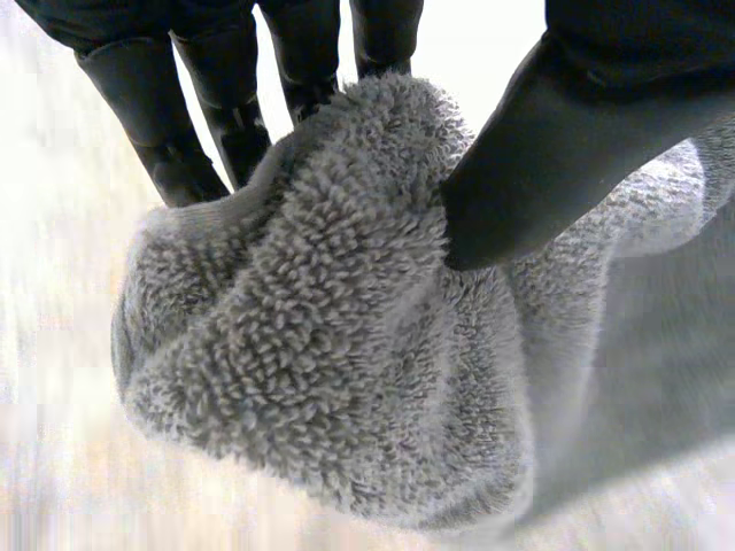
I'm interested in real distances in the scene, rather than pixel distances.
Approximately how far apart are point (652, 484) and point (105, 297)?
0.720m

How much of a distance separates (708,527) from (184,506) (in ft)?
2.106

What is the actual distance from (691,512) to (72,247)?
842 mm

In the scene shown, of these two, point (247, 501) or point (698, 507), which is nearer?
point (247, 501)

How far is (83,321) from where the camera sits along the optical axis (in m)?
0.512

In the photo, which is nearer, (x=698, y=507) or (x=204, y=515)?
(x=204, y=515)

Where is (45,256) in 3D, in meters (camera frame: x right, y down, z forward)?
(-0.381, -0.027, 0.526)

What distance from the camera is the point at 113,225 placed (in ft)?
1.805

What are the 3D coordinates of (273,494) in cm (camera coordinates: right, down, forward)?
(-10.4, 23.7, 49.3)

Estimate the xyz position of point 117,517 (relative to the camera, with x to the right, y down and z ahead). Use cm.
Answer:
(-25.9, 24.6, 46.1)

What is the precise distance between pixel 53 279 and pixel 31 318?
0.049 meters

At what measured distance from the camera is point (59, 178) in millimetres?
555

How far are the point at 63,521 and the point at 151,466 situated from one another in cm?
9.1

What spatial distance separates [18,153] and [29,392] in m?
0.296

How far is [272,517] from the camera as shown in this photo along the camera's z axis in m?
0.487

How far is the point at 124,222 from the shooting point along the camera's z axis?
55.2 centimetres

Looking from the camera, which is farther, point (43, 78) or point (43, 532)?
point (43, 78)

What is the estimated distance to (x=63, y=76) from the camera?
591 millimetres

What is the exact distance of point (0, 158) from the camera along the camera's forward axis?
549 mm

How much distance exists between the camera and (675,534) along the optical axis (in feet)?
1.844

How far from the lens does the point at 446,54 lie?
715mm
